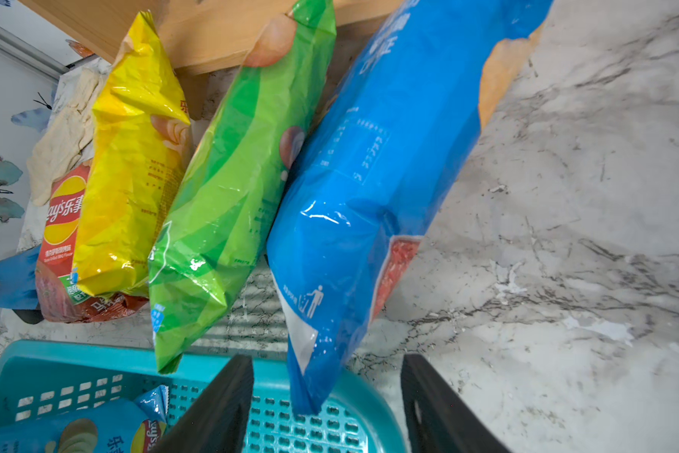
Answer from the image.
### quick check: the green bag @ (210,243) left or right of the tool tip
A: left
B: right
A

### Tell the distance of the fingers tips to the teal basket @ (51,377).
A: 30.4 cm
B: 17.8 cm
A

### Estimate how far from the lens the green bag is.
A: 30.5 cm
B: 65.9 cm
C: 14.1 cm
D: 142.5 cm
C

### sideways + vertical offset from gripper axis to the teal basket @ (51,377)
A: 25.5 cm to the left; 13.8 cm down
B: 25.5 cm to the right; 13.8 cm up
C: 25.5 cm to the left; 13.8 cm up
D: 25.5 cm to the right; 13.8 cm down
A

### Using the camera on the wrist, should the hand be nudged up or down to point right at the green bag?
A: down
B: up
B

